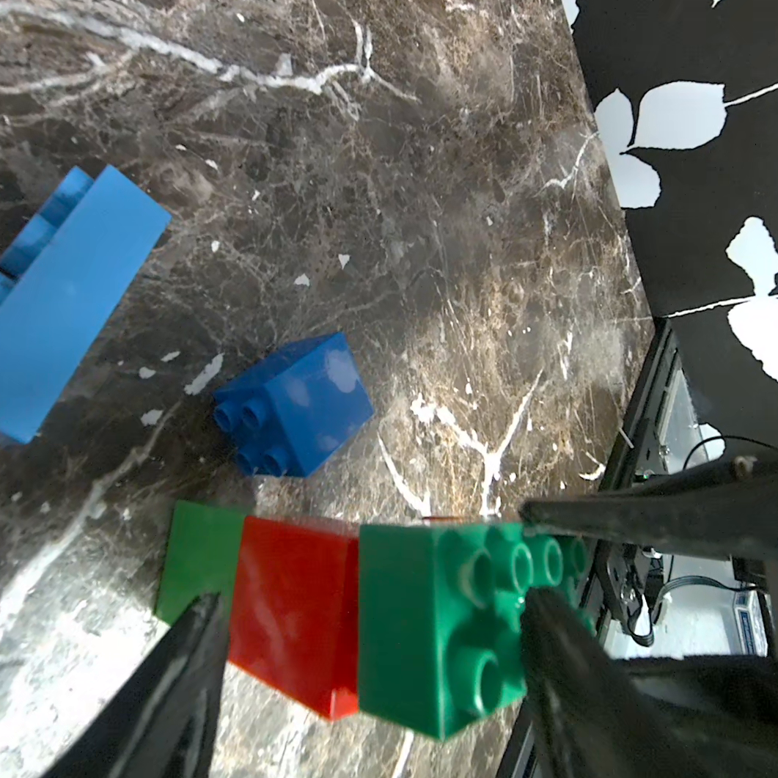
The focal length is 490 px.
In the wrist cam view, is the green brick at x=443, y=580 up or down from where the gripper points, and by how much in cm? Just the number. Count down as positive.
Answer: -0.9
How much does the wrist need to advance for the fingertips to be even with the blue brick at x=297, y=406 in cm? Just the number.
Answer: 6.8
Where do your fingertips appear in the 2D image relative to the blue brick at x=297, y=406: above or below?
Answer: below
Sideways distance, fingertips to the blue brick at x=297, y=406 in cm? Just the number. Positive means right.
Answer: -2.2
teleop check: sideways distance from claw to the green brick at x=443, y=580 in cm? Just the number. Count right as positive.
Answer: 1.4
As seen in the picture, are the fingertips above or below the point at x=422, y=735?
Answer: above
